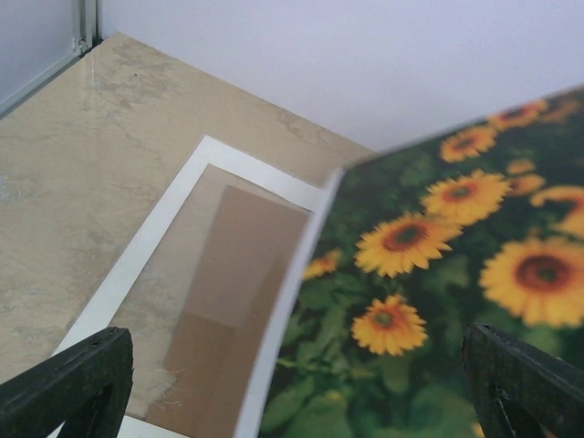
**Now determine: the point at (241, 110) or the point at (553, 288), which is farther from the camera? Answer in a sentence.**
Out of the point at (241, 110) and the point at (553, 288), the one further from the camera is the point at (241, 110).

**Give me the range from the camera to the point at (105, 318). Answer in a sentence.**
The point at (105, 318) is at a depth of 31.8 centimeters.

**is the point at (336, 272) closer than 10 centimeters to the camera
Write 1 for yes and 0 for no.**
0

**Distance of the point at (26, 313) from the lens? Answer in a sentence.**
From the viewpoint of this photo, the point at (26, 313) is 29.7 centimeters away.

**Where along the depth axis is the point at (108, 346), counting from the camera? Answer in a sentence.**
The distance between the lens and the point at (108, 346) is 8.3 centimeters.

**If I drew a straight line from the point at (553, 288) to the point at (105, 318), how long would it be? Answer in a sentence.**
The Euclidean distance from the point at (553, 288) to the point at (105, 318) measures 33.7 centimeters.

**Depth to the point at (127, 365), please. Answer in a sentence.**
The range from the camera to the point at (127, 365) is 9.3 centimeters.

